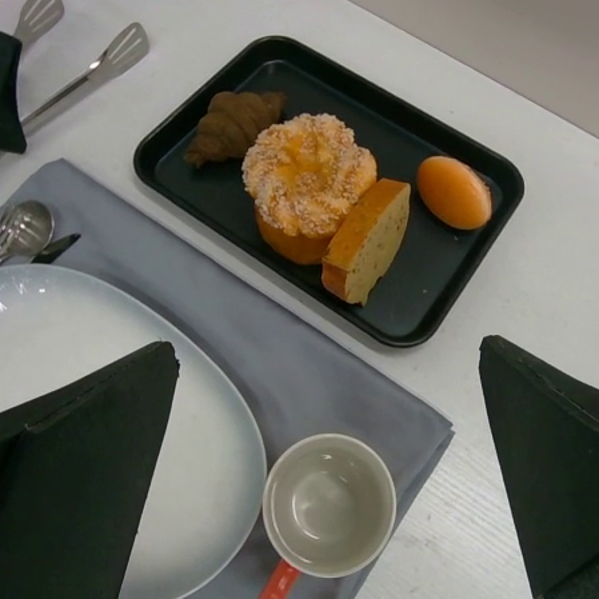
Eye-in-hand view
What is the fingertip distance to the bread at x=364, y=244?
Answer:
Distance is 27.2cm.
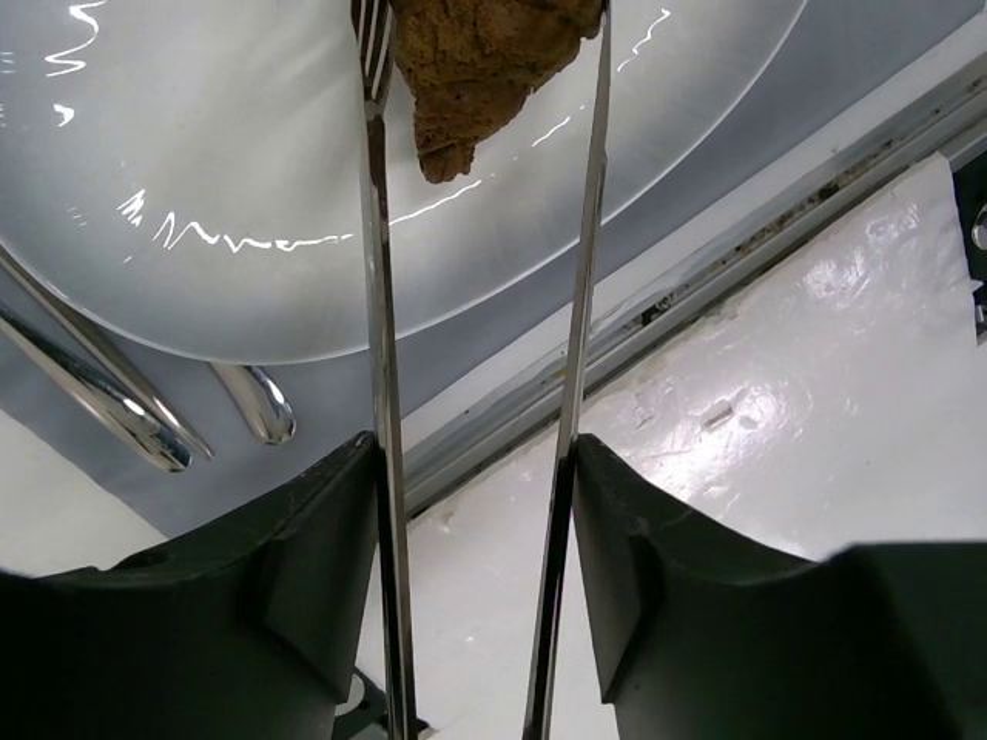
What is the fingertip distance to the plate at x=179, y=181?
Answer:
Distance is 14.8cm.
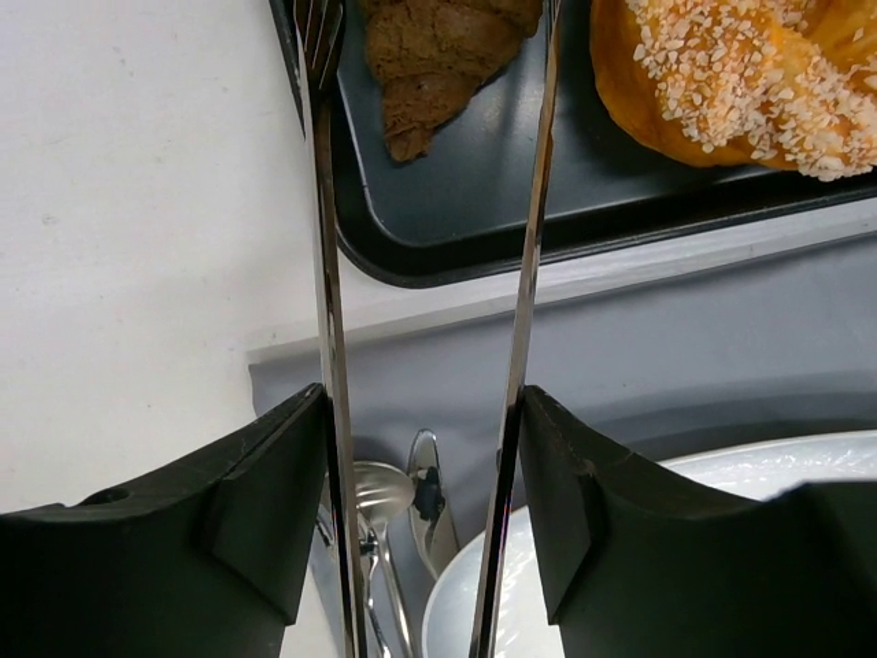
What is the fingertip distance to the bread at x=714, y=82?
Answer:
Distance is 12.6cm.
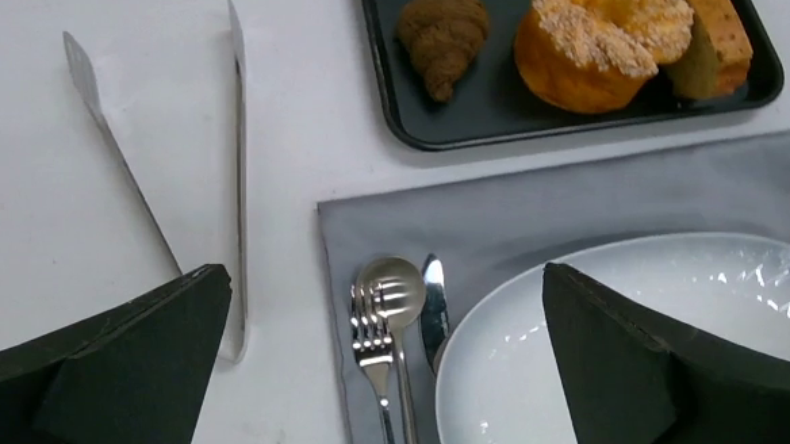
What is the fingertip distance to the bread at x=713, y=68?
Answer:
Distance is 34.9cm.
